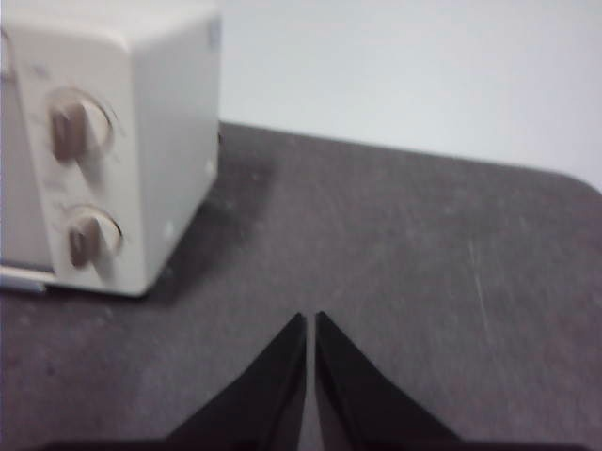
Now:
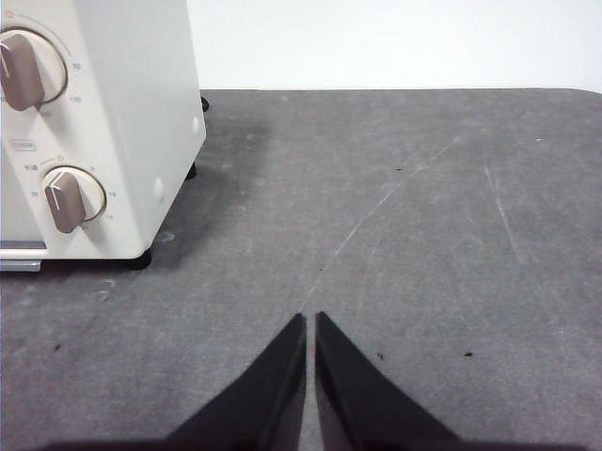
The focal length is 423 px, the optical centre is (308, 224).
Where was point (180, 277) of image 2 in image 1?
[173, 315]
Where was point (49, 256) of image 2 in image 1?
[56, 283]
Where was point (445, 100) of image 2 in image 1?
[442, 166]
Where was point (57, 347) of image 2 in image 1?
[50, 371]
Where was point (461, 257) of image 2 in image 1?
[436, 331]
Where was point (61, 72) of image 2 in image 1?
[105, 132]
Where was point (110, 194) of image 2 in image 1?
[126, 238]
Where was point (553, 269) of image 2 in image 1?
[518, 354]
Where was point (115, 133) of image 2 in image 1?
[140, 185]
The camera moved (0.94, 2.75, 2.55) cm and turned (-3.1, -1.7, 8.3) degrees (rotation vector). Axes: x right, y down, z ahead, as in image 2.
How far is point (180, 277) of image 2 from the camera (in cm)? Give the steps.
Same point in image 1: (173, 315)
Lens distortion: small
Without the rotation = (173, 315) rotated by (3.1, 1.7, -8.3) degrees = (201, 308)
Disparity in y = 308 - 277 = 31 px
Pixels from centre = 308 - 224 = 84 px
Depth = (focal length * move down - pixels from centre * move ahead) / disparity = (423 * 2.75 - 84 * 2.55) / 31 = (1163.25 - 214.2) / 31 = 949.05 / 31 = 30.6 cm
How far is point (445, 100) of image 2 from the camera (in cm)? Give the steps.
Same point in image 1: (442, 166)
Lens distortion: small
Without the rotation = (442, 166) rotated by (3.1, 1.7, -8.3) degrees = (446, 122)
Disparity in y = 122 - 100 = 22 px
Pixels from centre = 122 - 224 = -102 px
Depth = (focal length * move down - pixels from centre * move ahead) / disparity = (423 * 2.75 - (-102) * 2.55) / 22 = (1163.25 - (-260.1)) / 22 = 1423.35 / 22 = 64.7 cm
